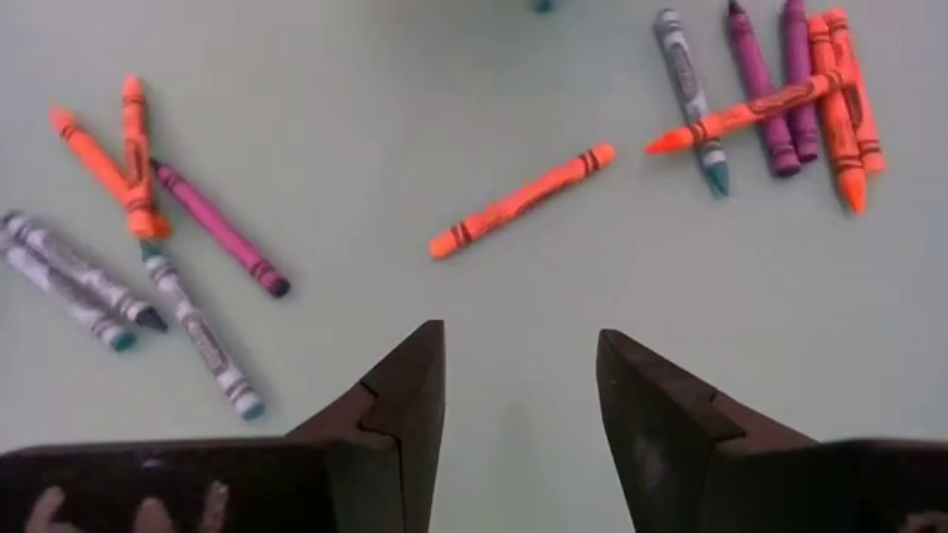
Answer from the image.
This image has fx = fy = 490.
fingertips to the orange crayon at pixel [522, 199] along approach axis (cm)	9.8
